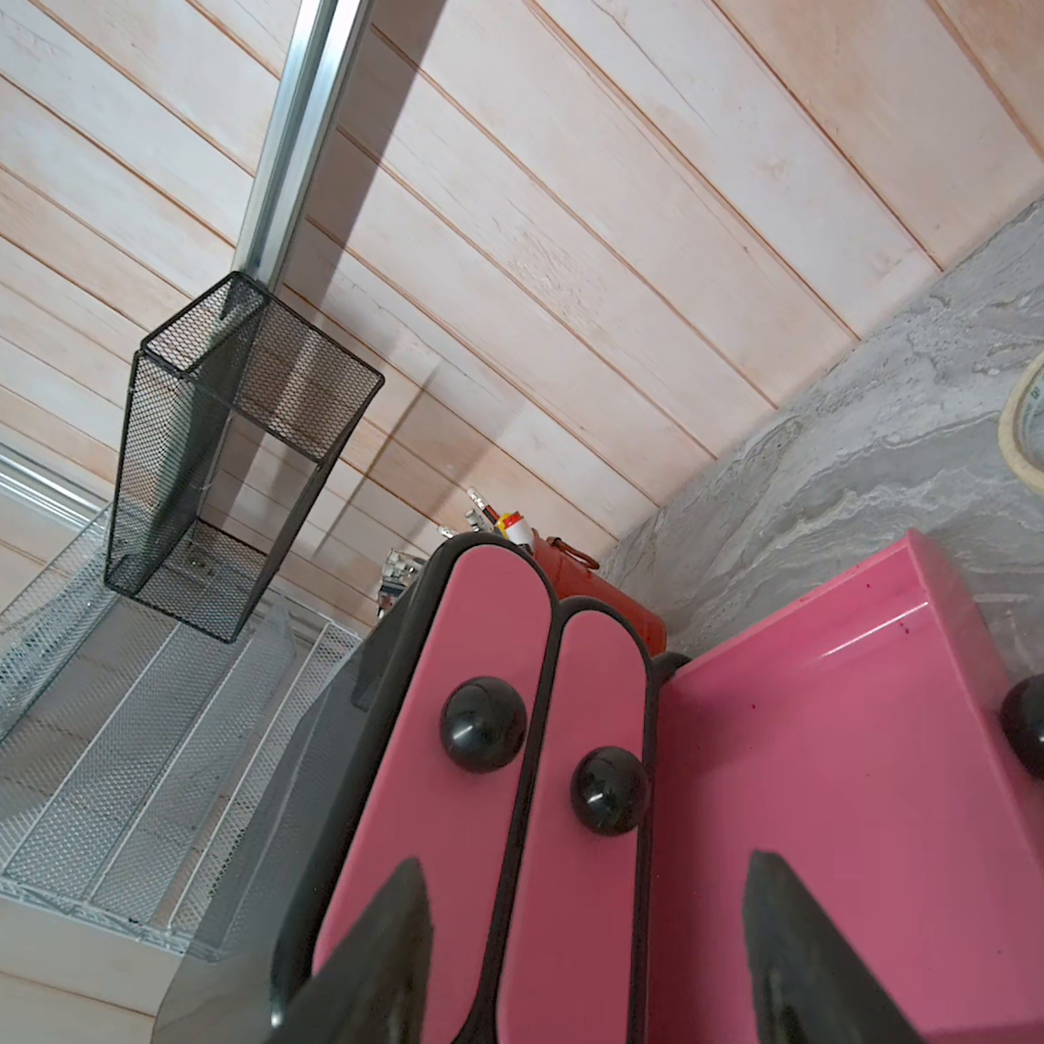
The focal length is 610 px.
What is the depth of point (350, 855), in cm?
18.2
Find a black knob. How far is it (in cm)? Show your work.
Location: (485, 707)
Edges: (441, 724), (527, 724)
Apparent span = 527 − 441 = 86 px
Physical span ≈ 2.9 cm
Depth = focal length × physical span ÷ apparent span = 610 × 2.9 ÷ 86 = 20.6 cm
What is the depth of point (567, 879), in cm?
22.0
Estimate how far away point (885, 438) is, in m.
0.358
